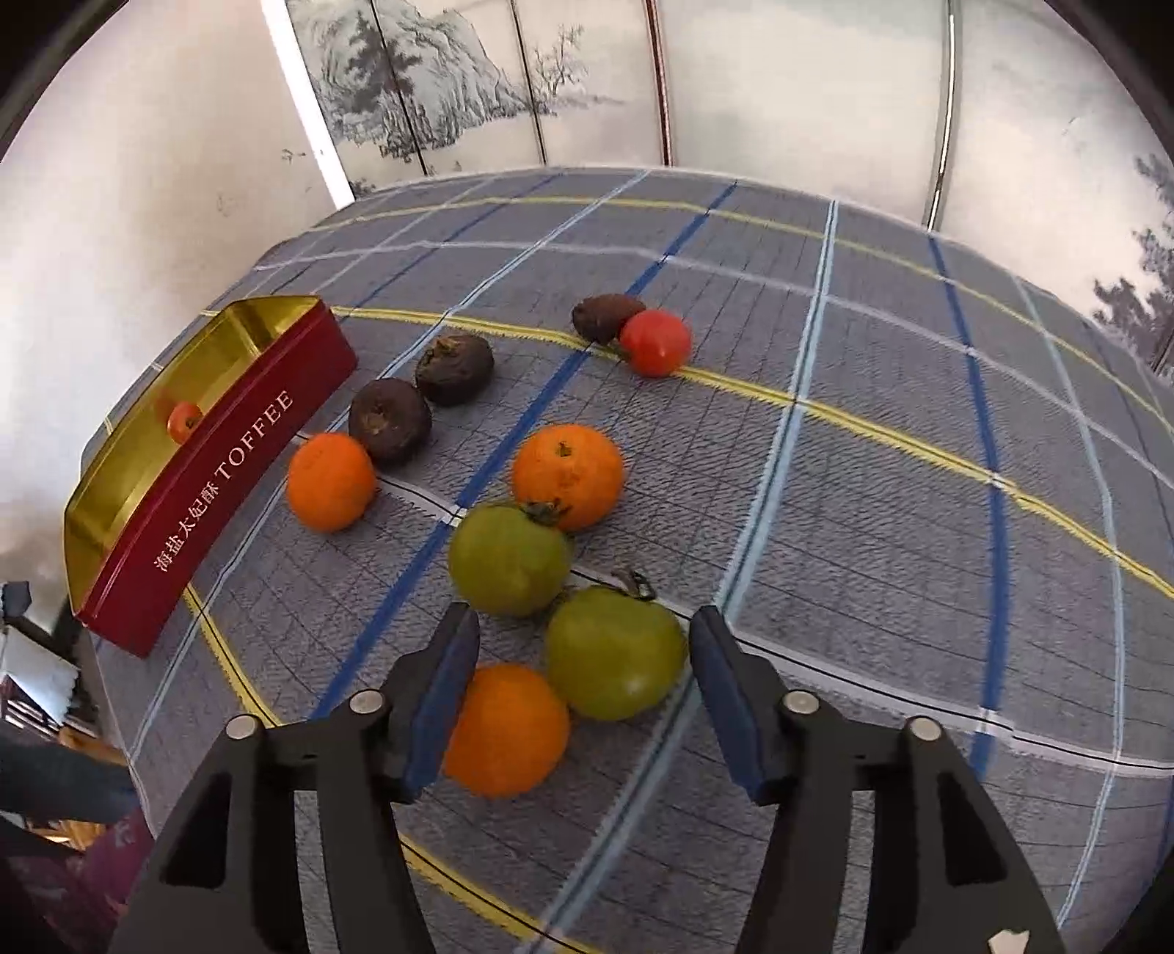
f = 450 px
Operator: Before the grasp: does the green tomato near (613, 647) fit within a 0.6 inches grip aperture? (Y/N)
Robot: N
Operator: depth of the orange fruit near (332, 472)
Robot: approximately 6.1 inches
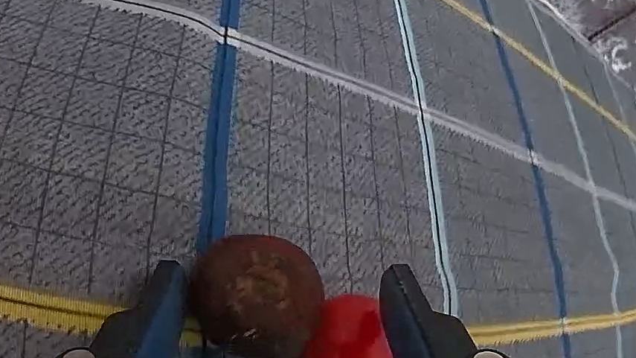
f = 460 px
Operator: Before the grasp: does the dark brown wrinkled fruit near (257, 292) fit within a 0.7 inches grip aperture? (Y/N)
Robot: N
Operator: depth of the red fruit near (347, 353)
Robot: approximately 4.4 inches
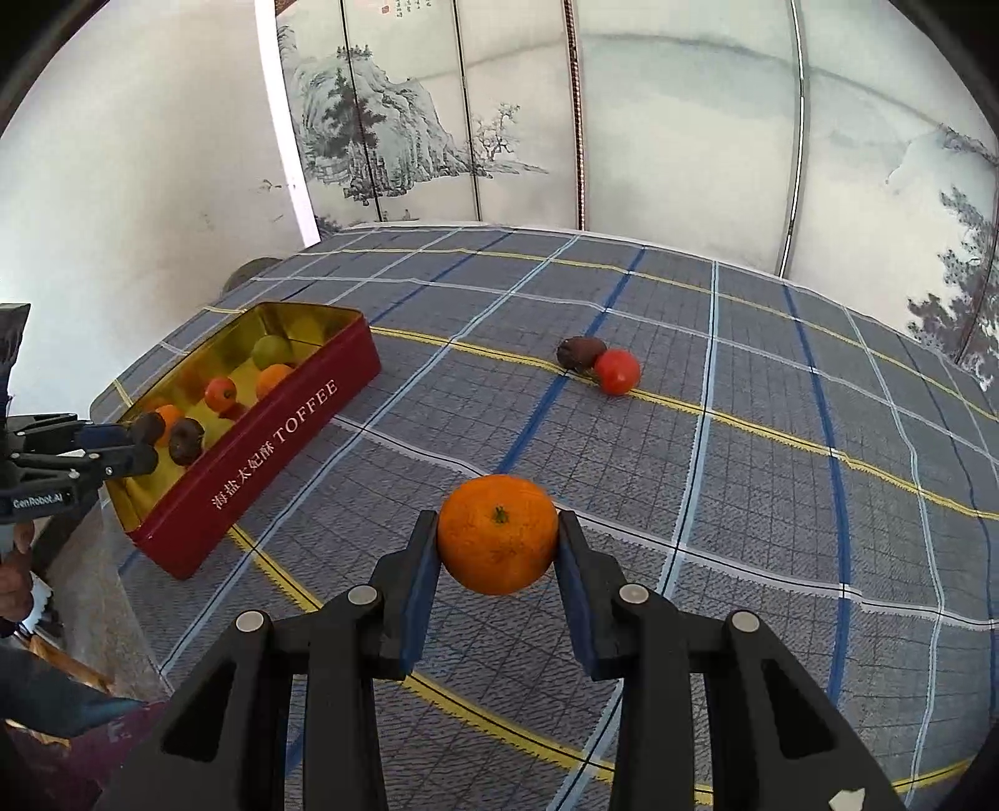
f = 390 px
Operator: Before the grasp: does the red fruit near (619, 373) fit within a 0.6 inches grip aperture? (Y/N)
Robot: N
Operator: depth of the orange near (497, 524)
Robot: approximately 3.9 inches
